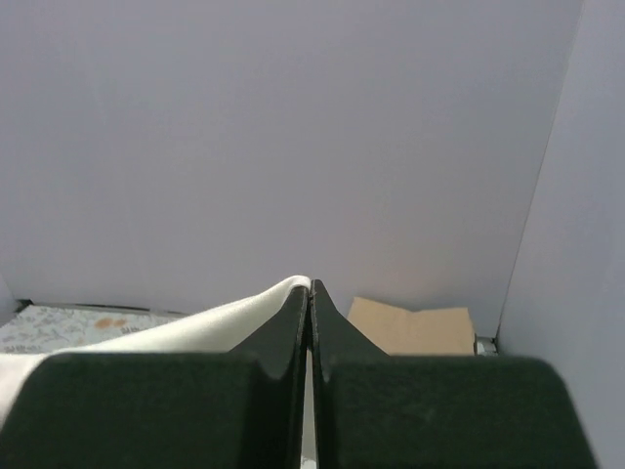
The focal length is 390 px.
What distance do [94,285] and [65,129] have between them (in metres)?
0.388

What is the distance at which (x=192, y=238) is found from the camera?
0.843 meters

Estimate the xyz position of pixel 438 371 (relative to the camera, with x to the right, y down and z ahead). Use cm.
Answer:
(1.1, 1.1, 3.3)

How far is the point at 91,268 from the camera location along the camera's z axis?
3.043 ft

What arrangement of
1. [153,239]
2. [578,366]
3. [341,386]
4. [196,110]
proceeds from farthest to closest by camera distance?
1. [153,239]
2. [196,110]
3. [578,366]
4. [341,386]

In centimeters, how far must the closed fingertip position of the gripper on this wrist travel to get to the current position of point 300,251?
66.3

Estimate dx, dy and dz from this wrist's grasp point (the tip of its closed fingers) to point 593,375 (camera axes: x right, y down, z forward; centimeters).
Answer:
(36.4, 15.8, 34.2)

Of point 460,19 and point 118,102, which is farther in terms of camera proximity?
point 118,102

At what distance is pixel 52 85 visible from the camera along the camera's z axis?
0.729 metres

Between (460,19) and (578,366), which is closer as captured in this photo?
(578,366)

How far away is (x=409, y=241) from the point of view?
76.0cm

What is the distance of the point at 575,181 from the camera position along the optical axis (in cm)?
55.2

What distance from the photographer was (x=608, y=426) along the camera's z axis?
45.9 cm

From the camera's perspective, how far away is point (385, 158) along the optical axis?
69.5 centimetres

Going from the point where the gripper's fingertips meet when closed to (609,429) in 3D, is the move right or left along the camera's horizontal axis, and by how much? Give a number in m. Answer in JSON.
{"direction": "right", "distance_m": 0.358}

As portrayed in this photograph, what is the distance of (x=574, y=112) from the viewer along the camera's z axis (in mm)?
562

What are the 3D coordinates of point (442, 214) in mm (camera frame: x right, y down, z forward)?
(246, -46, 724)

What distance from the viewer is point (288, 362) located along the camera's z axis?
73mm

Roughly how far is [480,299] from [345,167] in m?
0.395

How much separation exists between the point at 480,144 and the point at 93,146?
749 millimetres

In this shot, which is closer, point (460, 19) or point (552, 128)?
point (460, 19)

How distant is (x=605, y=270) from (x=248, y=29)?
0.632 metres

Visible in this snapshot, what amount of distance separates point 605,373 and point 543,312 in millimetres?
165

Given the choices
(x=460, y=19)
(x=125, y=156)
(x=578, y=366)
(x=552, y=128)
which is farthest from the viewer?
(x=125, y=156)

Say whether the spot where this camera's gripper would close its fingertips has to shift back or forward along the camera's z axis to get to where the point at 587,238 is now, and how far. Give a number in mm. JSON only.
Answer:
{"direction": "forward", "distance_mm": 371}

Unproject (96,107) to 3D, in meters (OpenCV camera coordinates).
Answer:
(-0.421, -0.254, 0.738)

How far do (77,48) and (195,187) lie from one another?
1.050 ft
